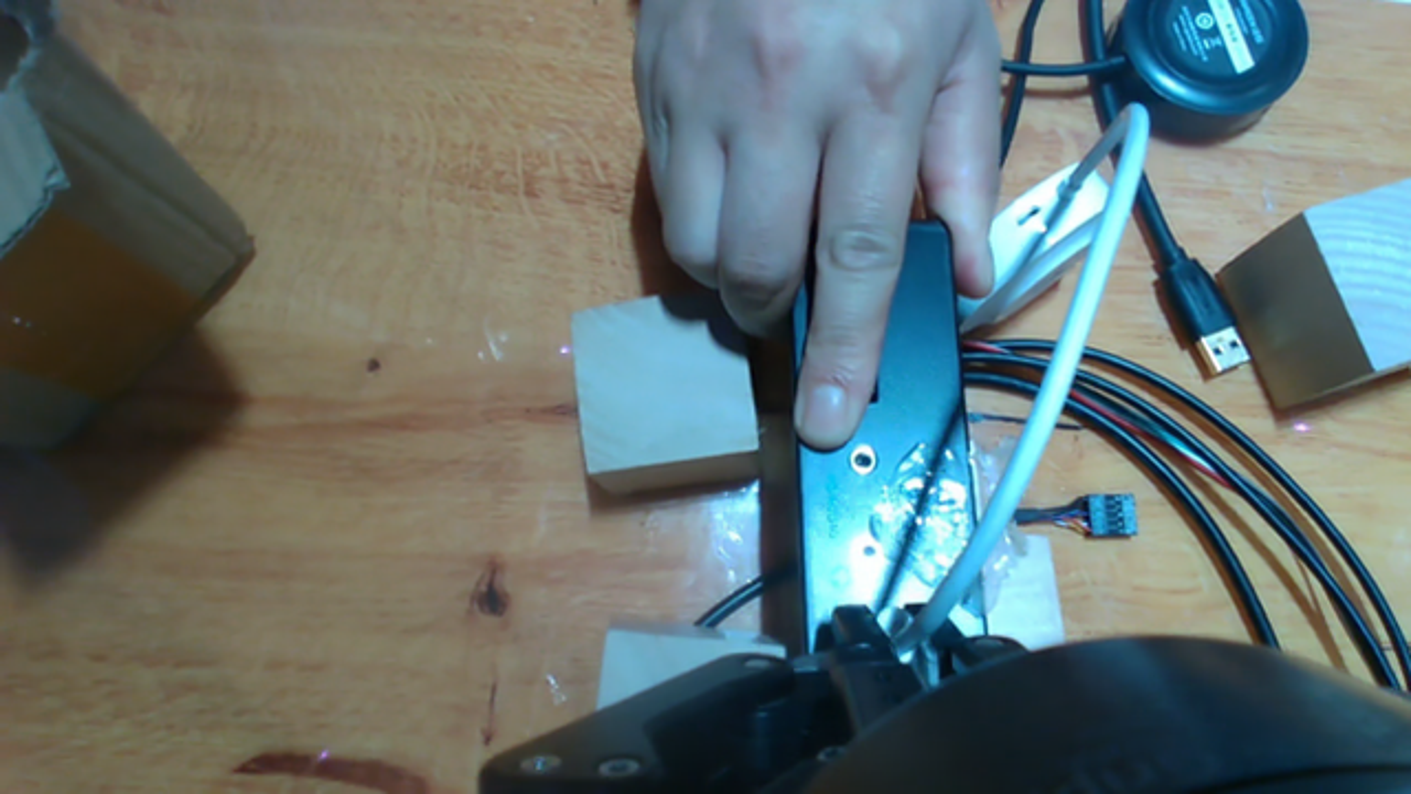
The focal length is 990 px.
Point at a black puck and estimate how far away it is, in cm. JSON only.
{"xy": [1218, 51], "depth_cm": 32.4}
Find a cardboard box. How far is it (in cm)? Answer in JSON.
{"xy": [124, 241], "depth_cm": 28.2}
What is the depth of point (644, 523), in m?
0.318
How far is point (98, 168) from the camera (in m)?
0.261
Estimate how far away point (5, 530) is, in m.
0.322
